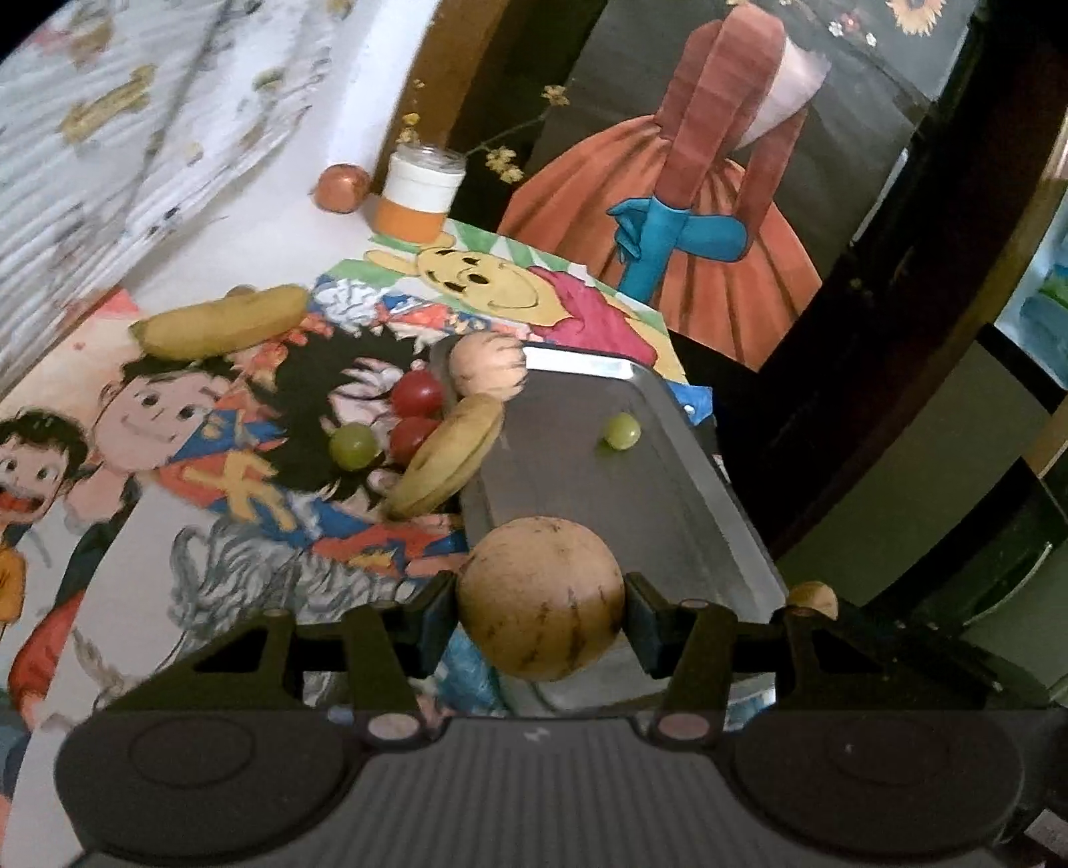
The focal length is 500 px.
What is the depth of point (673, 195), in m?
0.733
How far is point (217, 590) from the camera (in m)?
0.171
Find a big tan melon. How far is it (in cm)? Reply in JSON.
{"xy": [540, 597], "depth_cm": 12.5}
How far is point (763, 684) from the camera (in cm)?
23.1
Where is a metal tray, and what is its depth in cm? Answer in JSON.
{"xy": [667, 480], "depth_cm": 35.3}
